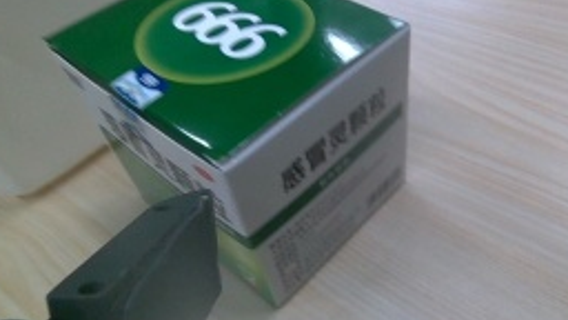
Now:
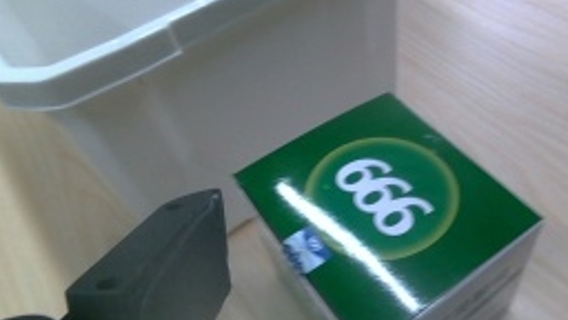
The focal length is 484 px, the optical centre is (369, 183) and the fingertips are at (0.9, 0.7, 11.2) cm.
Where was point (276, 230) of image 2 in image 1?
[101, 76]
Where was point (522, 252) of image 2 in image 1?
[394, 66]
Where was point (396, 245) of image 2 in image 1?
[246, 65]
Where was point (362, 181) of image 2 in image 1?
[203, 20]
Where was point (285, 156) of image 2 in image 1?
[108, 13]
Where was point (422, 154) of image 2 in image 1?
out of view
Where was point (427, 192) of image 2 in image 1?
[278, 19]
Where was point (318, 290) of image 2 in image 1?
[158, 121]
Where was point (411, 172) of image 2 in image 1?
[260, 7]
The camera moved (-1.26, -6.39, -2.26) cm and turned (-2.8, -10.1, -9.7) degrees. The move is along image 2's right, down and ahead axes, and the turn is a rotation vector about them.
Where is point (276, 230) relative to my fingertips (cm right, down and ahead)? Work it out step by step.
Same point in image 1: (101, 76)
Lens distortion: small
With the camera's turn undone = (101, 76) rotated by (2.8, 10.1, 9.7) degrees = (222, 25)
Disparity in y = 25 - 230 = -205 px
Pixels from centre = 25 - 183 = -158 px
Depth = (focal length * move down - pixels from centre * move ahead) / disparity = (484 * (-6.39) - (-158) * (-2.26)) / (-205) = (-3092.76 - 357.08) / (-205) = -3449.84 / (-205) = 16.8 cm
Right of the camera = (x - centre x) * depth / focal length = (276 - 369) * 16.8 / 484 = -3.2 cm
Down from the camera = (y - centre y) * depth / focal length = (230 - 183) * 16.8 / 484 = 1.6 cm
From the fingertips = (right, down, depth) - fingertips = (-3.2, 1.6, 16.8) - (0.9, 0.7, 11.2) = (-4.1, 0.9, 5.6) cm
Between the fingers? no
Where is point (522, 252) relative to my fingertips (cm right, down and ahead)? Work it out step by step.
Same point in image 1: (394, 66)
Lens distortion: small
With the camera's turn undone = (394, 66) rotated by (2.8, 10.1, 9.7) degrees = (504, 50)
Disparity in y = 50 - 252 = -202 px
Pixels from centre = 50 - 183 = -133 px
Depth = (focal length * move down - pixels from centre * move ahead) / disparity = (484 * (-6.39) - (-133) * (-2.26)) / (-202) = (-3092.76 - 300.58) / (-202) = -3393.34 / (-202) = 16.8 cm
Right of the camera = (x - centre x) * depth / focal length = (522 - 369) * 16.8 / 484 = 5.3 cm
Down from the camera = (y - centre y) * depth / focal length = (252 - 183) * 16.8 / 484 = 2.4 cm
From the fingertips = (right, down, depth) - fingertips = (5.3, 2.4, 16.8) - (0.9, 0.7, 11.2) = (4.4, 1.7, 5.6) cm
Between the fingers? no
